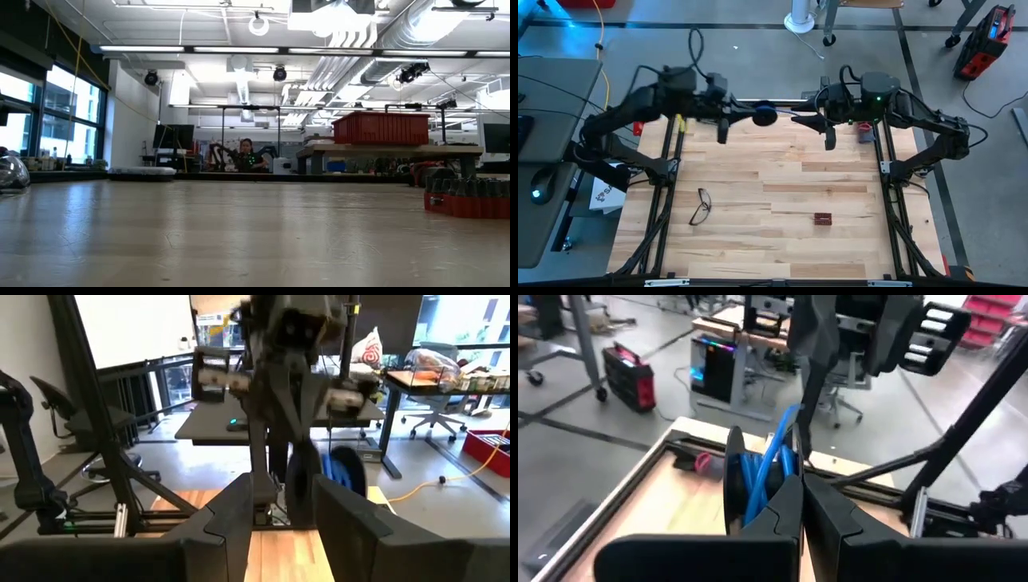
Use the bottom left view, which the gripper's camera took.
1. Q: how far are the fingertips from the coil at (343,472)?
roughly 9.3 centimeters
